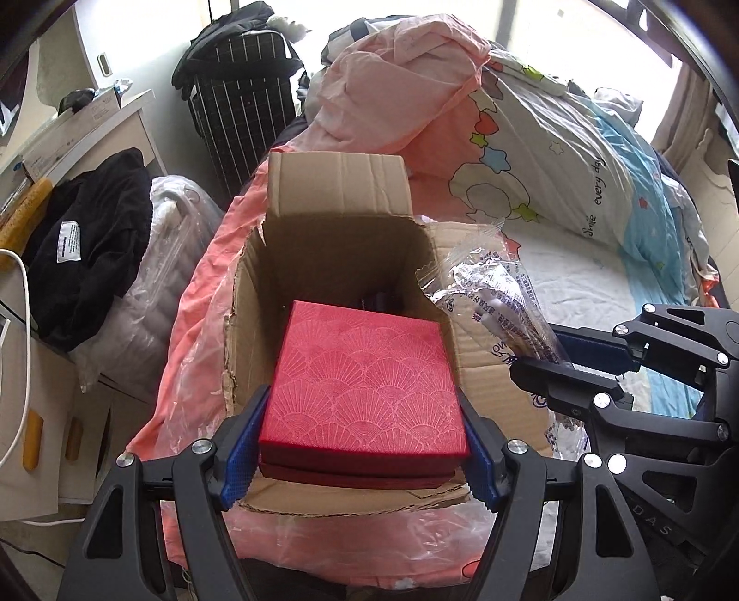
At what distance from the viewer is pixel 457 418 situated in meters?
0.089

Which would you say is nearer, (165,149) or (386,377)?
(386,377)

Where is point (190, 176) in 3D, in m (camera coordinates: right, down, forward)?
(-0.490, -0.406, 0.647)

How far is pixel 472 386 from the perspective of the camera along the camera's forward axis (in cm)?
19.2

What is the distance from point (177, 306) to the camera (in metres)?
0.388

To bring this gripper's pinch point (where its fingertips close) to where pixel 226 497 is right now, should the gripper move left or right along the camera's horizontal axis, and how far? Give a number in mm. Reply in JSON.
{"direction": "left", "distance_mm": 36}

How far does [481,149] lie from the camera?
1.421ft

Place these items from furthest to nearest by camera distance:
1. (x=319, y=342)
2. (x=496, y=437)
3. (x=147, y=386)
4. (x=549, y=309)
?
(x=549, y=309), (x=147, y=386), (x=319, y=342), (x=496, y=437)

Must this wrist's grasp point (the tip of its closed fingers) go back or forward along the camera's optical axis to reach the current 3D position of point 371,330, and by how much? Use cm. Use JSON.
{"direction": "back", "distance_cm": 1.8}

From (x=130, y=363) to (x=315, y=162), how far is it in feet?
1.175

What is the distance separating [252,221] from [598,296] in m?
0.676

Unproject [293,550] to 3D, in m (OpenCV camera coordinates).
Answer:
(-0.070, 0.249, 0.221)

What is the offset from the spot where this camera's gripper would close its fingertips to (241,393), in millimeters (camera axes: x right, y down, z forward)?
(-93, 26, 75)

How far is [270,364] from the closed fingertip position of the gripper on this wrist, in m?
0.214

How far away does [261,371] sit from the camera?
28.1 cm

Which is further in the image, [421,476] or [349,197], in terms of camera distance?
[349,197]

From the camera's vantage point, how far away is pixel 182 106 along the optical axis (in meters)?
0.553

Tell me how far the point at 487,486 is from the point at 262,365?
0.841 ft

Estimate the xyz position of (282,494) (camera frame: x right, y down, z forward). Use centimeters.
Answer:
(-6.3, 14.7, 19.5)

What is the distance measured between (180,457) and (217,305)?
0.941 feet

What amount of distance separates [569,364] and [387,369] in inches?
3.35

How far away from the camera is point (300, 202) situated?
0.825ft

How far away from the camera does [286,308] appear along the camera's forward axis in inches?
14.86

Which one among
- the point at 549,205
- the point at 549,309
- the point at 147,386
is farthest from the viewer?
the point at 549,205

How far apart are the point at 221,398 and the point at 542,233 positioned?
0.644 metres

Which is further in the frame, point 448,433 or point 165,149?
point 165,149

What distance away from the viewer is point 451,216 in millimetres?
495
